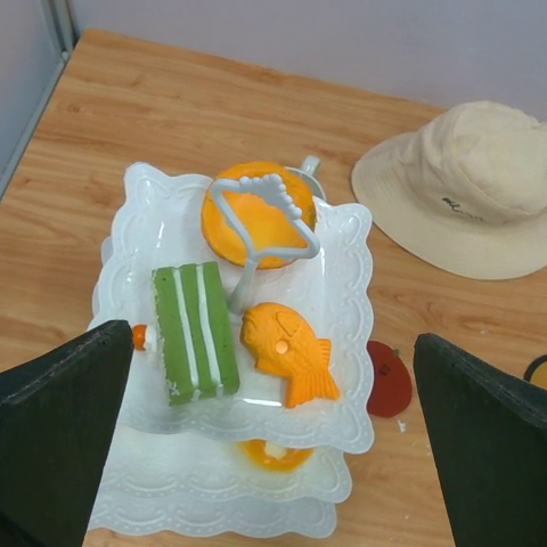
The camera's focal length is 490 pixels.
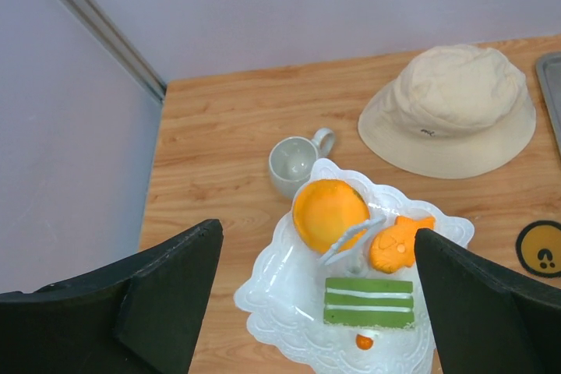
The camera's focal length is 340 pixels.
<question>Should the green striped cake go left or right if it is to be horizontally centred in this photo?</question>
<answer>Left.</answer>
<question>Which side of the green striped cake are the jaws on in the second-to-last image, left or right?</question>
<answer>Right.</answer>
